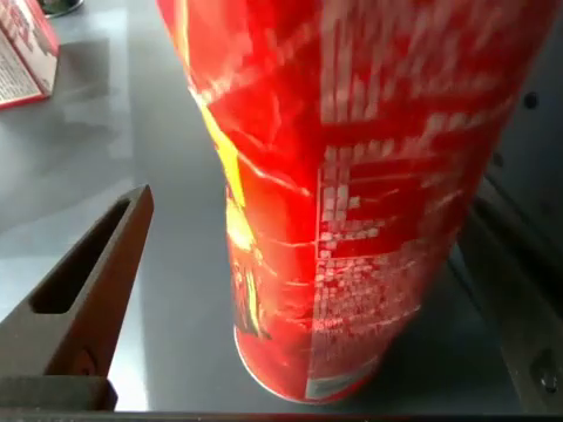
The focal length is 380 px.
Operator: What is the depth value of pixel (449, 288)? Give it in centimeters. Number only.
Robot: 18.6
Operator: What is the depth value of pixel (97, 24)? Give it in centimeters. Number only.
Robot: 38.0
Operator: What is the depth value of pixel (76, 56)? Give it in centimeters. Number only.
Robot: 34.3
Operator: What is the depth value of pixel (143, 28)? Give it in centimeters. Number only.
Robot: 36.7
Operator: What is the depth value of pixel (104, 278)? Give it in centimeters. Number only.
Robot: 8.7
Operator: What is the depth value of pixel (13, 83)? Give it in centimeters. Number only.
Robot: 28.6
